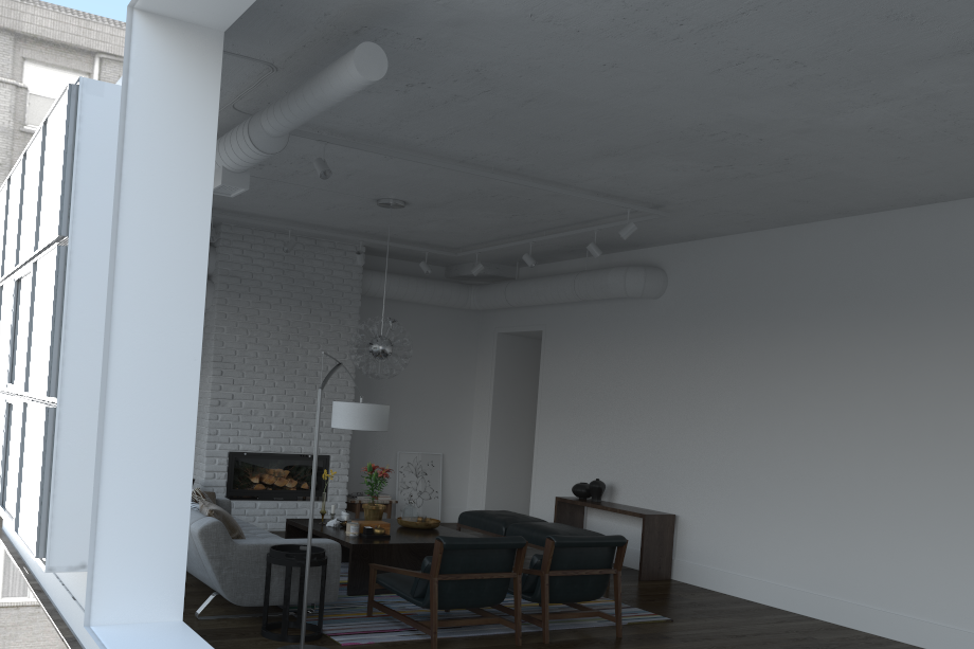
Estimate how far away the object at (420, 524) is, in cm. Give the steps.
Opposite edges: (397, 522), (440, 522)
Real size ≈ 37.7 cm
Size in the image = 440 − 397 = 43 px
Focal length ≈ 940 px
Depth = focal length × real size ÷ size in the image = 940 × 37.7 ÷ 43 = 824.1 cm
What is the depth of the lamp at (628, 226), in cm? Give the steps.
Opposite edges: (629, 210), (624, 240)
Real size ≈ 24.4 cm
Size in the image = √((629 − 624)² + (240 − 210)²) = 30 px
Depth = focal length × real size ÷ size in the image = 940 × 24.4 ÷ 30 = 764.5 cm
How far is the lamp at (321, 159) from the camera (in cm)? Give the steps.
Opposite edges: (323, 143), (331, 176)
Real size ≈ 21.7 cm
Size in the image = √((331 − 323)² + (176 − 143)²) = 34 px
Depth = focal length × real size ÷ size in the image = 940 × 21.7 ÷ 34 = 599.9 cm
